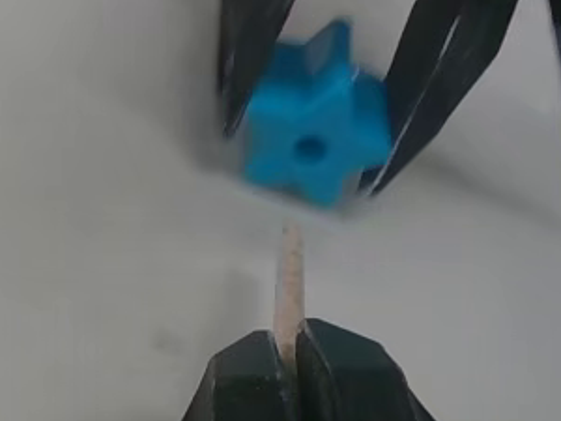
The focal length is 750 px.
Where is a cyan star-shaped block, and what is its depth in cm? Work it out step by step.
Position in the image: (316, 120)
Edge pixels: (315, 200), (321, 30)
Size in the image = √((321 - 315)² + (200 - 30)²) = 170 px
Actual size ≈ 3.8 cm
Distance = focal length × actual size / size in the image = 750 × 3.8 / 170 = 16.8 cm
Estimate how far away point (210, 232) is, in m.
0.158
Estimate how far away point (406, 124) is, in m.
0.158
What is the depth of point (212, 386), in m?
0.073
